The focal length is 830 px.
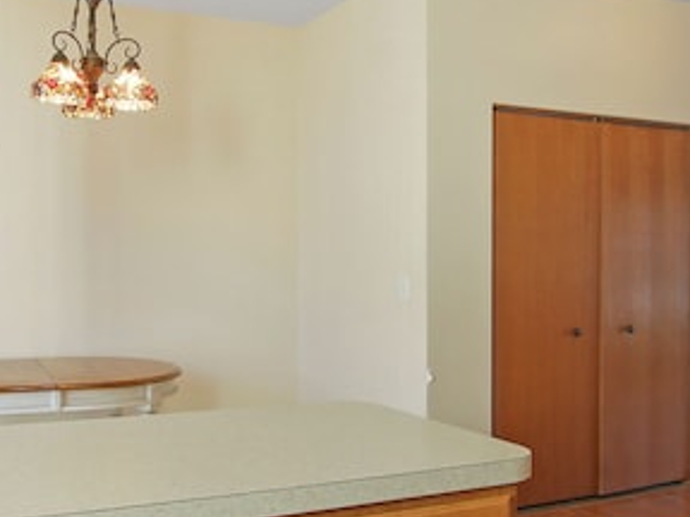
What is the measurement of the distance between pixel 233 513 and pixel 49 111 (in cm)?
347

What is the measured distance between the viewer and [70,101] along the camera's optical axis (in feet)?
9.42

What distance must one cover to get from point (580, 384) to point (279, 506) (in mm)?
3262

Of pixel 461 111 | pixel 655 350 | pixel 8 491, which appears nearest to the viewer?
pixel 8 491

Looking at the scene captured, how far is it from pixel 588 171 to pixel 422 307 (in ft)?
3.86

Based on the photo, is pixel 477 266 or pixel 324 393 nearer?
pixel 477 266

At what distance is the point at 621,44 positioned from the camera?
4257 millimetres

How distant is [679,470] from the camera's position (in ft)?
14.8

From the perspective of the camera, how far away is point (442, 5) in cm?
371

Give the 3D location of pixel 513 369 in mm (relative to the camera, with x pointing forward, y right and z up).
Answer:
(3989, 794, -528)

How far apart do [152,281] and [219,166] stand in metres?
0.74

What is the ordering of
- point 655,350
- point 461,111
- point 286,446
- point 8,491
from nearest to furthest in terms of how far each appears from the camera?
point 8,491 → point 286,446 → point 461,111 → point 655,350

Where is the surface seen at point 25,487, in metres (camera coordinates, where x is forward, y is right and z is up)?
(1.18, -0.46, -0.33)

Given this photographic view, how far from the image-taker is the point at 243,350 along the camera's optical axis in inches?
183

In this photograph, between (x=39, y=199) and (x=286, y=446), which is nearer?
(x=286, y=446)

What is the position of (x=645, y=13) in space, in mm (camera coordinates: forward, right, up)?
(4324, 1520, 1246)

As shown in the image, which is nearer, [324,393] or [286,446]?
[286,446]

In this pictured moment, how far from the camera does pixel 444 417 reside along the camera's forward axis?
3729mm

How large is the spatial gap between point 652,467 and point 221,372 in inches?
92.1

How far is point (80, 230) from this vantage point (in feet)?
13.9

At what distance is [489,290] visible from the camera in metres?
3.87

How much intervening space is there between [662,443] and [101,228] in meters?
3.15

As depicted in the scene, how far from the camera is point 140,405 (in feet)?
11.3
